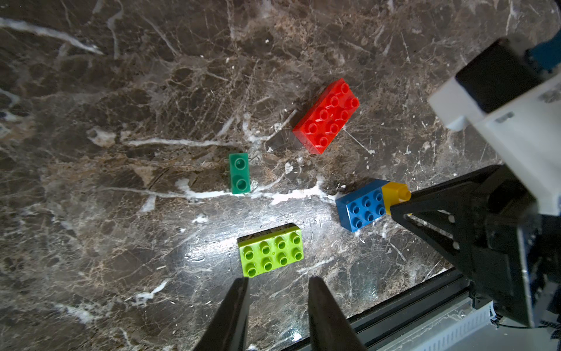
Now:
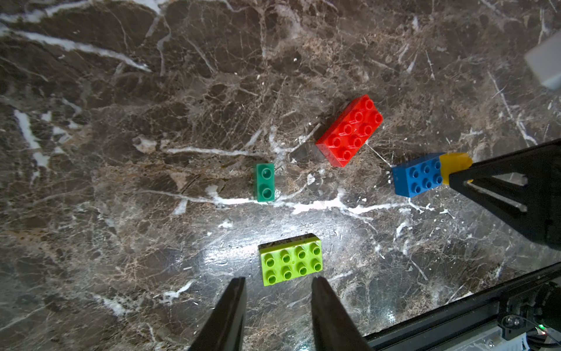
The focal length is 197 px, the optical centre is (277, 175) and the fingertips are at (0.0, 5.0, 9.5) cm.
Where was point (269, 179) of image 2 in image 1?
[243, 169]
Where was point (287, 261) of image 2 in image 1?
[267, 253]
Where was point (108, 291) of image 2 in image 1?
[72, 298]
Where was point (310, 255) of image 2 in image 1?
[290, 245]
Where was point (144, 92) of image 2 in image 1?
[96, 78]
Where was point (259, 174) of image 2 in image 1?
[232, 165]
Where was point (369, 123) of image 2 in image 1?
[345, 108]
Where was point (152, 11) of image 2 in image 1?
out of view
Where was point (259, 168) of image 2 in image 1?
[232, 159]
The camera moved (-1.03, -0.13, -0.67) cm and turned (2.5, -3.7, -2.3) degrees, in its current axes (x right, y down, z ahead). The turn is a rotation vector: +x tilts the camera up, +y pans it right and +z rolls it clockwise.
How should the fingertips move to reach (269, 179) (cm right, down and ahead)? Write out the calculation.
Match in image 1: (243, 169)
Lens distortion: small
Without the rotation = (243, 169) rotated by (-2.5, 3.7, 2.3) degrees = (256, 177)
Shift in x = 256 - 269 = -13 px
Pixels from centre = 256 - 277 = -21 px
Depth = (focal length × move right - pixels from centre × move ahead) / shift = (197 × (-1.03) - (-21) × (-0.67)) / (-13) = (-202.91 - 14.07) / (-13) = -216.98 / (-13) = 16.7 cm
Right of the camera = (x - centre x) × depth / focal length = (269 - 277) × 16.7 / 197 = -0.7 cm
Down from the camera = (y - centre y) × depth / focal length = (179 - 175) × 16.7 / 197 = 0.3 cm
From the fingertips = (right, down, depth) - fingertips = (-0.7, 0.3, 16.7) - (0.0, 5.0, 9.5) = (-0.7, -4.7, 7.2) cm
If I closed now, would that point be between the fingertips? no
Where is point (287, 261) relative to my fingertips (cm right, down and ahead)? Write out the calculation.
Match in image 1: (267, 253)
Lens distortion: small
Without the rotation = (267, 253) rotated by (-2.5, 3.7, 2.3) degrees = (276, 263)
Shift in x = 276 - 287 = -11 px
Pixels from centre = 276 - 277 = -1 px
Depth = (focal length × move right - pixels from centre × move ahead) / shift = (197 × (-1.03) - (-1) × (-0.67)) / (-11) = (-202.91 - 0.67) / (-11) = -203.58 / (-11) = 18.5 cm
Right of the camera ≈ 0.9 cm
Down from the camera ≈ 7.6 cm
From the fingertips = (right, down, depth) - fingertips = (0.9, 7.6, 18.5) - (0.0, 5.0, 9.5) = (0.9, 2.6, 9.0) cm
If I closed now, would that point be between the fingertips? no
